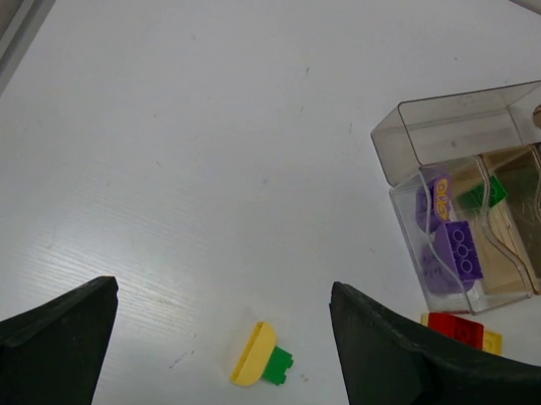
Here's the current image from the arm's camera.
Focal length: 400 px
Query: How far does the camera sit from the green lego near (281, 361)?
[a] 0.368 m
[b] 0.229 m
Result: a
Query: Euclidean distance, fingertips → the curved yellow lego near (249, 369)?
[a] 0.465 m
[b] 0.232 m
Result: b
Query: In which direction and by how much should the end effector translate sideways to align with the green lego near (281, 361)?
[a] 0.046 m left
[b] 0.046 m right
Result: b
